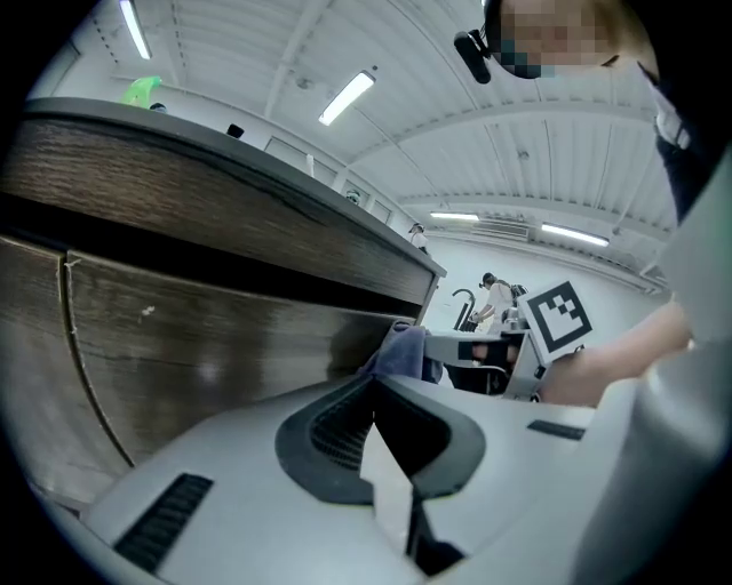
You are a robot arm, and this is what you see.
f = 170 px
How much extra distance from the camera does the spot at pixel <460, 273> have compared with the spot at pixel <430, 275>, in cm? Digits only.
379.2
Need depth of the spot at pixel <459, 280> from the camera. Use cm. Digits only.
403.6
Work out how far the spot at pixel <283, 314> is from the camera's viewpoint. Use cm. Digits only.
12.8
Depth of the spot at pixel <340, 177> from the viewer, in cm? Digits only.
338.9
